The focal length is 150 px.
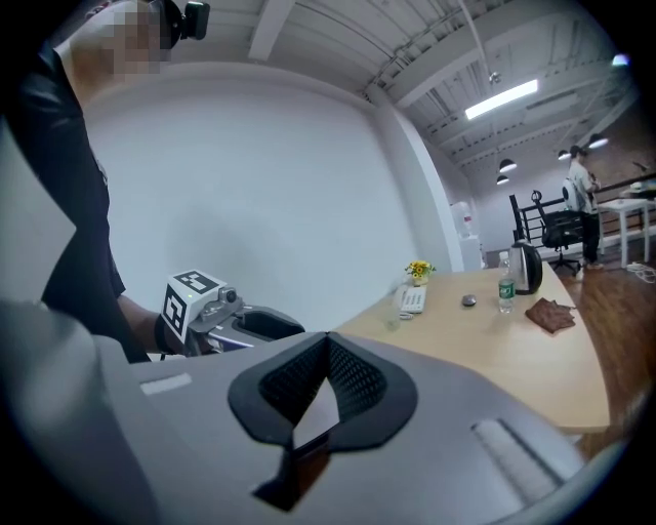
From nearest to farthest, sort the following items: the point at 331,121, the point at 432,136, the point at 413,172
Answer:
the point at 331,121, the point at 413,172, the point at 432,136

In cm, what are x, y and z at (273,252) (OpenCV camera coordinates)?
(-25.7, -2.6, 69.1)

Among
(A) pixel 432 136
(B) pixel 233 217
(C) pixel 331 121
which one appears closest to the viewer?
(B) pixel 233 217

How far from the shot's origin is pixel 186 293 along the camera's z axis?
150mm

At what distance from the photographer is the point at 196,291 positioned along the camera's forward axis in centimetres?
16.1

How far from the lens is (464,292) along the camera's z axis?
65.0 centimetres

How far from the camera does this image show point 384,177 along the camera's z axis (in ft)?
4.125

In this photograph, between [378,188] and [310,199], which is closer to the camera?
[310,199]

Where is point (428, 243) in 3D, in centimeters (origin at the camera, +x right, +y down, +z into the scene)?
(97.3, -14.5, 134.8)

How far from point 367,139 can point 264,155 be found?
104.0 centimetres

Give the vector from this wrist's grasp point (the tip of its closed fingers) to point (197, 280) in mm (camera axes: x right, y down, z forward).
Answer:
(-184, -21, 78)

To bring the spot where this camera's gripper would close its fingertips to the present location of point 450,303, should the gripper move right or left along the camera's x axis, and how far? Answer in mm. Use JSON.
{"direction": "right", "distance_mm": 605}

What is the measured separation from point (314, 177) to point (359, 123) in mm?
996

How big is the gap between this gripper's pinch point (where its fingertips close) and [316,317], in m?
0.699

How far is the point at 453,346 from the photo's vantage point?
0.381 meters

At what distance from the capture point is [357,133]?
1168mm

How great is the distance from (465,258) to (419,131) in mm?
2568

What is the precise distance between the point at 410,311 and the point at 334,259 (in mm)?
476

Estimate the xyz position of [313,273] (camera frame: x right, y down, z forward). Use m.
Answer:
(-0.080, 0.076, 0.784)

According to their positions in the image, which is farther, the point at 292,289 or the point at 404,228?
the point at 404,228

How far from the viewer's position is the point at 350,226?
95.3 cm

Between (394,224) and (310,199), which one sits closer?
(310,199)

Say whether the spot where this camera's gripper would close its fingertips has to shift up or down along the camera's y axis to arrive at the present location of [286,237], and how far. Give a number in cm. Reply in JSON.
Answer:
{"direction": "up", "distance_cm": 15.6}

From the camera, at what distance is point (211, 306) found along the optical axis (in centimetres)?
16.6

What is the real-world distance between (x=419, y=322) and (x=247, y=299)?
752mm

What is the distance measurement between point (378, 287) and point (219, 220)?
0.991 m

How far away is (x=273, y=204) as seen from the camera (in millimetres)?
718
